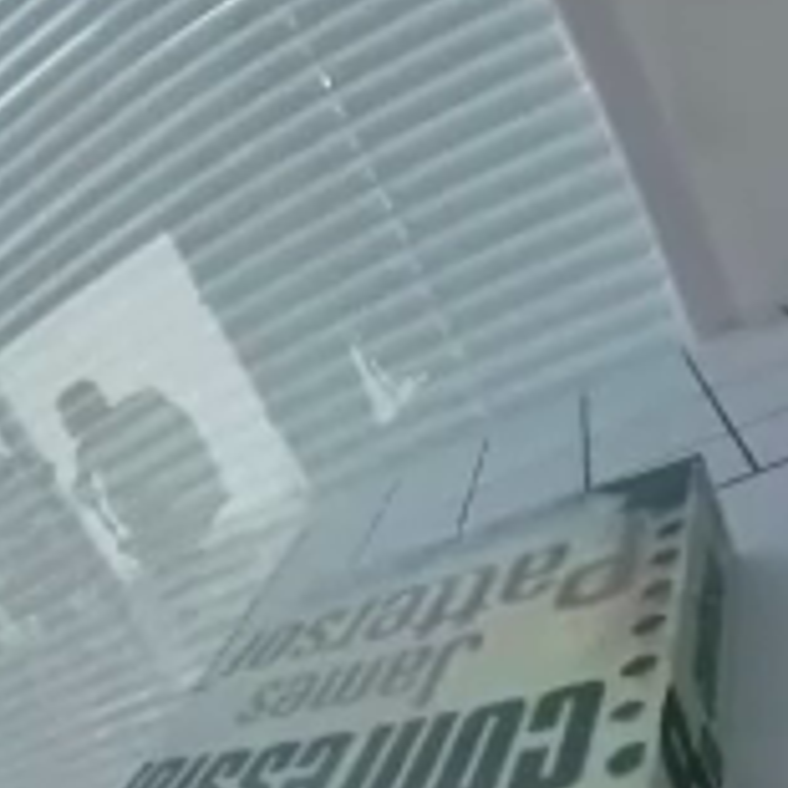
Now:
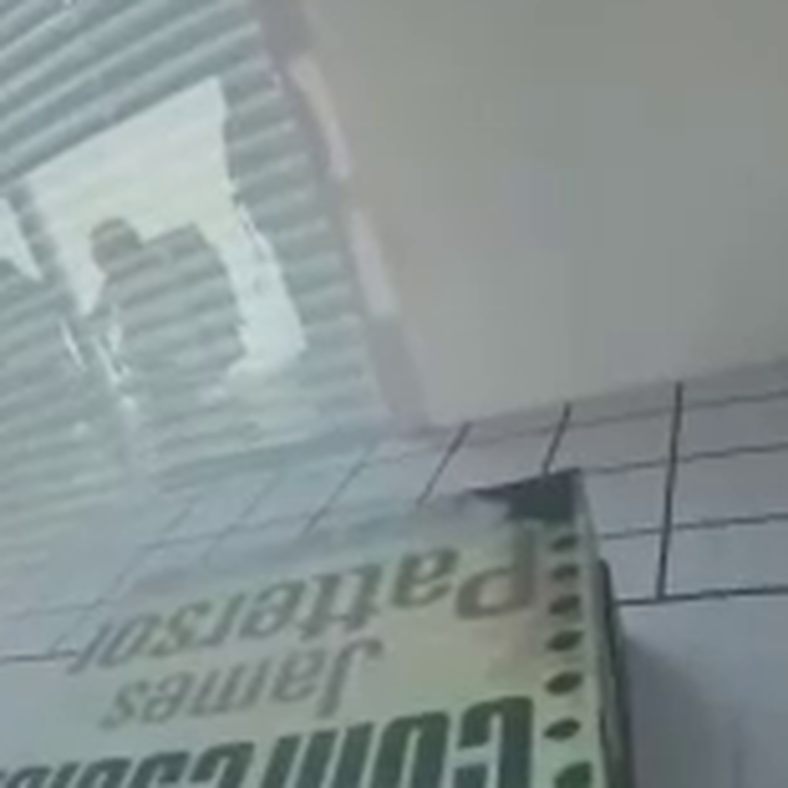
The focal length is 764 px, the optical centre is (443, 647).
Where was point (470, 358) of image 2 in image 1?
[777, 238]
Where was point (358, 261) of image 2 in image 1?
[648, 152]
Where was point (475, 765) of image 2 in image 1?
moved
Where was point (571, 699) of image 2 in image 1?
moved
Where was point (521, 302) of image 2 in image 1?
out of view
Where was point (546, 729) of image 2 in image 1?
moved
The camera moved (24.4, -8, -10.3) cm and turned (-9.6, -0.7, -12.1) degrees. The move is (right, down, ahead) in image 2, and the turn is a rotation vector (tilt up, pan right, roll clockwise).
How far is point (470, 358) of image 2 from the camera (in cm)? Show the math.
Match in image 1: (777, 238)
Lens distortion: too large to triangulate
Depth ≈ 46.8 cm
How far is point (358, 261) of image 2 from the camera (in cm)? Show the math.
Match in image 1: (648, 152)
Lens distortion: too large to triangulate
Depth ≈ 44.9 cm
